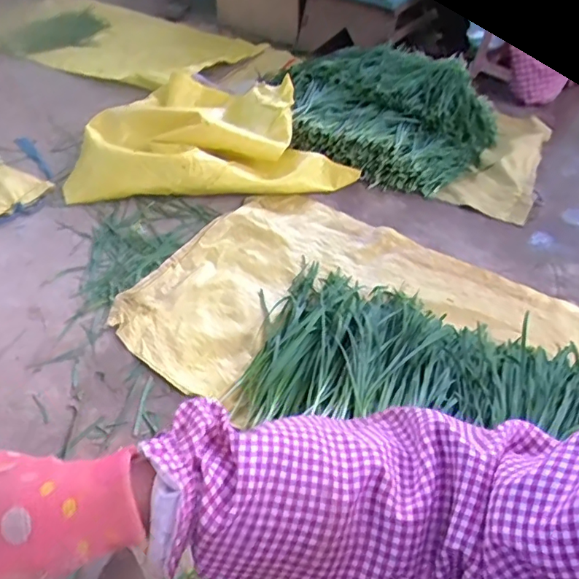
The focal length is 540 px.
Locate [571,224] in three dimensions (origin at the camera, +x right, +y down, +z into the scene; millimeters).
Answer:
(707, -162, 1357)

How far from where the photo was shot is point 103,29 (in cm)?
175.4

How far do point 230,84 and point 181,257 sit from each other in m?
0.759

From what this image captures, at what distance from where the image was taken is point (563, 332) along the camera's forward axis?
1.025 metres

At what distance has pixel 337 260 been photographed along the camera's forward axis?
44.45 inches

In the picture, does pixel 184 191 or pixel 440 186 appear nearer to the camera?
pixel 184 191

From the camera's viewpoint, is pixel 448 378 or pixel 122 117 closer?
pixel 448 378

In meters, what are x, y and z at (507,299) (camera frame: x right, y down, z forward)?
(0.433, 0.020, 1.077)

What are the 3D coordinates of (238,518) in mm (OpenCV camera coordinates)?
(-26, 115, 273)

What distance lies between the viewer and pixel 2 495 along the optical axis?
0.246 m

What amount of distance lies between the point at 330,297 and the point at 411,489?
2.270 ft

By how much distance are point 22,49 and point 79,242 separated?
34.90 inches

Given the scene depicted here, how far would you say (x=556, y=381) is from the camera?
2.780 ft

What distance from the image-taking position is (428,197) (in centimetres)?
132.9

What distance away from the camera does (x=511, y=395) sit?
2.716 ft

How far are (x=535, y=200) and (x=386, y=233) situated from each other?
0.469 meters

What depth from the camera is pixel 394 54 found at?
1.477 meters

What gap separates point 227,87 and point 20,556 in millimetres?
1542

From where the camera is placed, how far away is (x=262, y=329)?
96.0 centimetres

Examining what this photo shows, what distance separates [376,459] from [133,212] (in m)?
0.980

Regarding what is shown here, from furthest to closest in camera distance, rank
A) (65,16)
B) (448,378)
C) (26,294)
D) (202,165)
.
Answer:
(65,16), (202,165), (26,294), (448,378)

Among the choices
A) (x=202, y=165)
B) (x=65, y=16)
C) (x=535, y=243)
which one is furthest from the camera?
(x=65, y=16)

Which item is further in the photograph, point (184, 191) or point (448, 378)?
point (184, 191)
